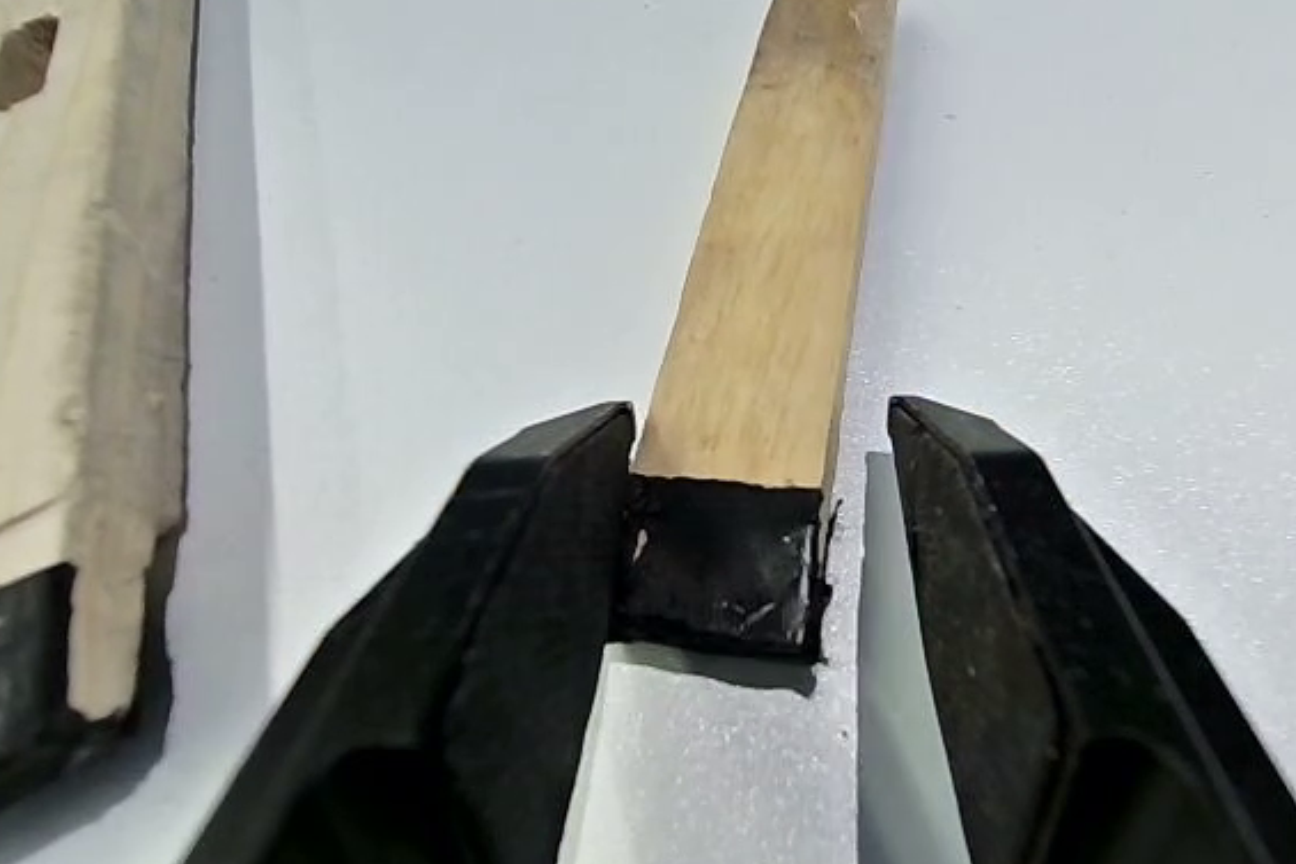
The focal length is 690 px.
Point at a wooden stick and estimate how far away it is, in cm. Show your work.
Location: (746, 402)
Opposite edges: (684, 288), (853, 310)
Span in the image = √((853 − 684)² + (310 − 288)²) = 170 px
Actual span ≈ 2.7 cm
Depth = focal length × actual span / span in the image = 690 × 2.7 / 170 = 11.0 cm
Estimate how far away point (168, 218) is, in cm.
13.7
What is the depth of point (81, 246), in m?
0.116
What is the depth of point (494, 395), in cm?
12.2
